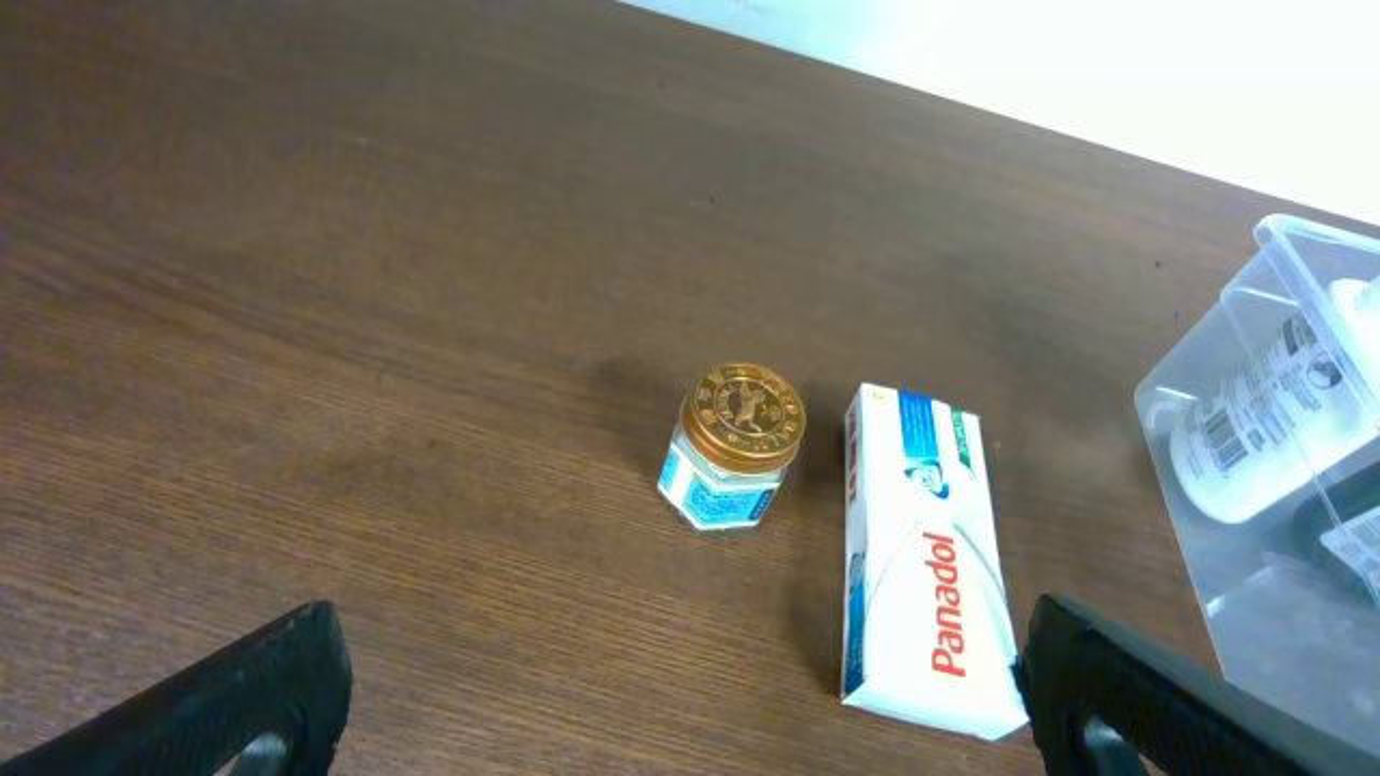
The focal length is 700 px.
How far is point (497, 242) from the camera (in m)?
0.332
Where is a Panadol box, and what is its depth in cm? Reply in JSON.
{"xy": [928, 561], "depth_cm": 23.0}
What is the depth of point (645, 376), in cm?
29.7
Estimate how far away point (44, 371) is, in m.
0.239
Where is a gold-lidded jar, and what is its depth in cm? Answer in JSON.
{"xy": [734, 445], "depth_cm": 21.7}
